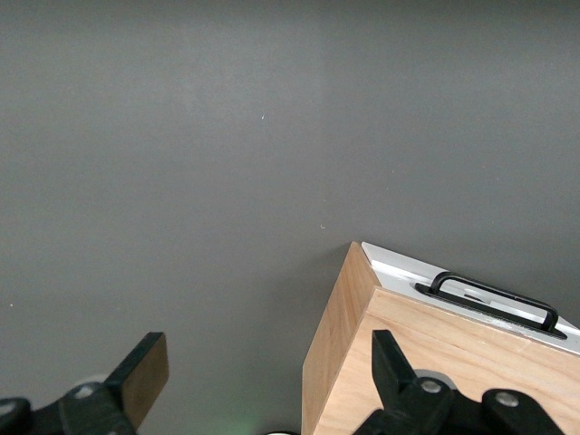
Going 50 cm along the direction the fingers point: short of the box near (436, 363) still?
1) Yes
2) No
2
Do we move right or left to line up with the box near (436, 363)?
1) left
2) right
2
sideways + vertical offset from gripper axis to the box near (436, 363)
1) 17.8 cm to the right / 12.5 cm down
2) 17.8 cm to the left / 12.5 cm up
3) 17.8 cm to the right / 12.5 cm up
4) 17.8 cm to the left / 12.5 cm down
1
